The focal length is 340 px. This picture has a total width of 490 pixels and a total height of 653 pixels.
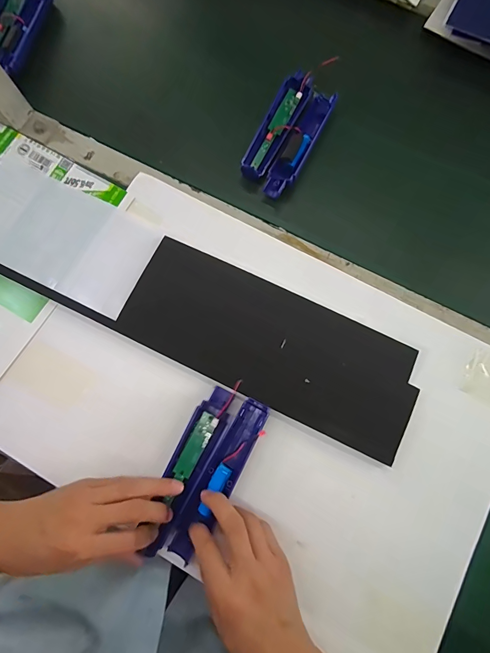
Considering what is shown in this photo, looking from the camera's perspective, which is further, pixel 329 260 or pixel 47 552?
pixel 329 260

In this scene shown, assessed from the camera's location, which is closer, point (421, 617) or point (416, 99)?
point (421, 617)

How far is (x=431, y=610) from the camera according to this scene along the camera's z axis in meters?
0.354

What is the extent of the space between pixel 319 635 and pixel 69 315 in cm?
46.4

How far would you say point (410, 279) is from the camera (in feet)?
1.618

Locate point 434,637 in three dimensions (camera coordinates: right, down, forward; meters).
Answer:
(0.188, 0.310, 0.343)

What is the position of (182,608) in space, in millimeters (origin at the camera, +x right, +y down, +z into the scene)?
(-66, 297, 363)

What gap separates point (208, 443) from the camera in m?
0.371

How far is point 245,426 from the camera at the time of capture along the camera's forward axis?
0.372 meters

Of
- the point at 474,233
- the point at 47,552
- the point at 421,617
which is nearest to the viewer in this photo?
the point at 47,552

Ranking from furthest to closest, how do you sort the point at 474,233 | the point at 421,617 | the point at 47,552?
the point at 474,233
the point at 421,617
the point at 47,552

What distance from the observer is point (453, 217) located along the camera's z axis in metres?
0.473

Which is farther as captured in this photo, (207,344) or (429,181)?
(429,181)

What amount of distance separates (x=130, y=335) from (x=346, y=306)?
0.263 metres

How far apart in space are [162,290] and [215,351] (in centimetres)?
10.1

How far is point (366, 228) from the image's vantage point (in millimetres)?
525

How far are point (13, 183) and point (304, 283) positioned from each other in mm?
393

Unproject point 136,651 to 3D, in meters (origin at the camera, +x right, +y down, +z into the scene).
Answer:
(-0.096, 0.286, 0.303)

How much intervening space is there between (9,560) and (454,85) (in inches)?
28.41

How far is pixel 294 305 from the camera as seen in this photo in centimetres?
44.5

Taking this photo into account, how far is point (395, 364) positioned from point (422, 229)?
0.220 metres

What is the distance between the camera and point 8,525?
0.974 ft

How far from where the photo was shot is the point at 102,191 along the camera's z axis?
0.446 meters
